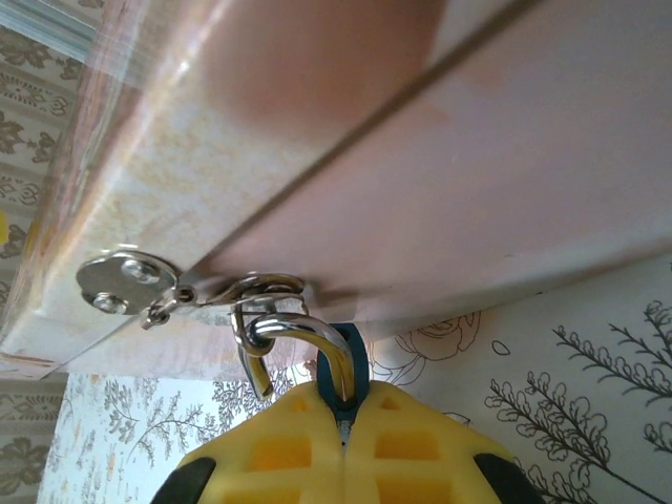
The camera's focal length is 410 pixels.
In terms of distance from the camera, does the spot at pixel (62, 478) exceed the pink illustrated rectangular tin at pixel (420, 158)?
yes

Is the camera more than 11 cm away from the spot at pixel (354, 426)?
no

